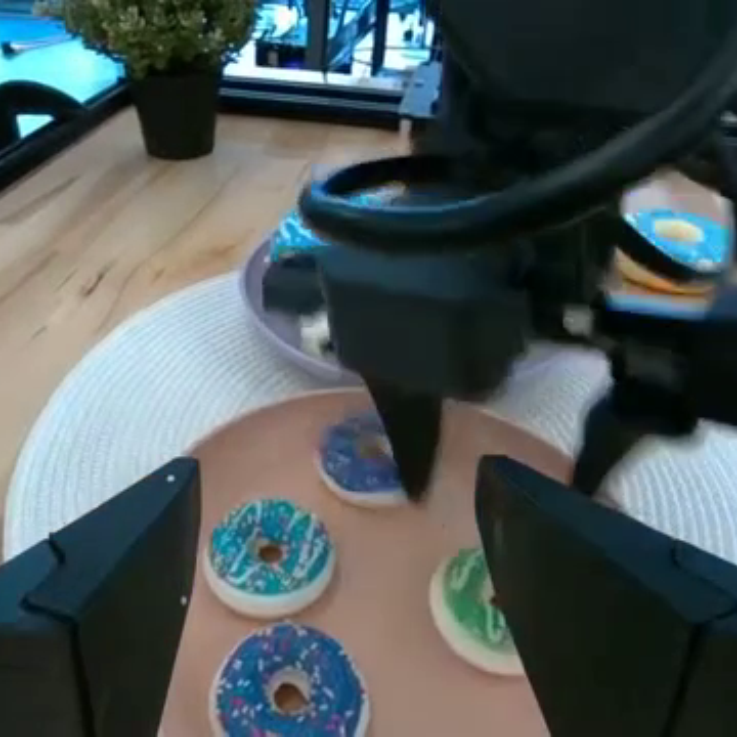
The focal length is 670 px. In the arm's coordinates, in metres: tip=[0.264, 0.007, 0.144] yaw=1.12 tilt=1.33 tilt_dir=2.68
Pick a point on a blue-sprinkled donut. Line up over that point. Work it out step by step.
Blue-sprinkled donut: pixel (269, 553)
Spot straight below the gripper: below the image
Error right in the image ~ -0.011 m
Error up in the image ~ 0.087 m
Image right, in the arm's axes = (cos(yaw), sin(yaw)) = (cos(1.12), sin(1.12)) = (0.436, 0.900)
Image up, in the arm's axes = (-sin(yaw), cos(yaw)) = (-0.900, 0.436)
Move = error right * image right + error up * image up = -0.011 * (0.436, 0.900) + 0.087 * (-0.900, 0.436) = (-0.083, 0.028) m
New position = tip + move = (0.264, 0.007) + (-0.083, 0.028) = (0.181, 0.035) m
Distance to move = sqrt((-0.083)**2 + 0.028**2) = 0.088 m
Lined up before moving (within 0.02 m)? 0.088 >= 0.02, so no
